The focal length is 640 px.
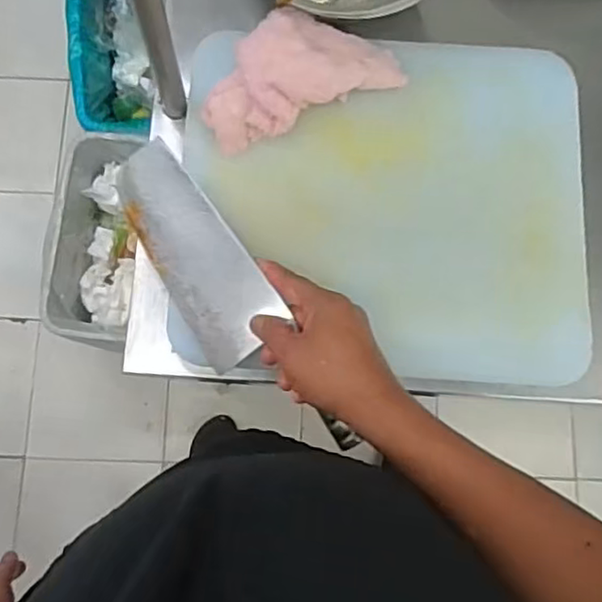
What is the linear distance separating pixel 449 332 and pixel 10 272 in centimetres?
118.7

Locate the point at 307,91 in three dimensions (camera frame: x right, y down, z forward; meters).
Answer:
(0.006, -0.195, 0.589)

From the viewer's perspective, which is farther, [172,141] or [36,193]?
[36,193]

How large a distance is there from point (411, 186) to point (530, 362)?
0.663 feet

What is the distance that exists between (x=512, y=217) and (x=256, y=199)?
0.25 metres

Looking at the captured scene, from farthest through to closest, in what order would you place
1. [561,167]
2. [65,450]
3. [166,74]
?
[65,450], [561,167], [166,74]

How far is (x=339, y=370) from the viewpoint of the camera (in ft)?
1.59

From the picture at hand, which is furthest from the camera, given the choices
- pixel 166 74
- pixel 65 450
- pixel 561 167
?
pixel 65 450

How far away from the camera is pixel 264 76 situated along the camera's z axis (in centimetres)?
57.6

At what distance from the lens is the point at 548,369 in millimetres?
616

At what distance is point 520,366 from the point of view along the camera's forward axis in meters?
0.62

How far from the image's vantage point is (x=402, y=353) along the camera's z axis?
0.62 m

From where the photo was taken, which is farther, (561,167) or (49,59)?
(49,59)

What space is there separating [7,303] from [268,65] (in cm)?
112.9

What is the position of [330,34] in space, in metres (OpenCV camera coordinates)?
(0.029, -0.265, 0.624)

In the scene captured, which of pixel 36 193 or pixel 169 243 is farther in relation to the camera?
pixel 36 193

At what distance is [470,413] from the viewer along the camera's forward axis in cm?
152.7

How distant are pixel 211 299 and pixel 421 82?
31.0 centimetres

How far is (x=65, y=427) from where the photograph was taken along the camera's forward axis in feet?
4.58

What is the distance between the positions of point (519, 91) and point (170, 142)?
14.23 inches

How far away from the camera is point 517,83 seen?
64.5cm

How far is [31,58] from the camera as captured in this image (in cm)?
149.9

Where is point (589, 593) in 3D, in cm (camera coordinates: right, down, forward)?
(16.2, 16.4, 38.3)
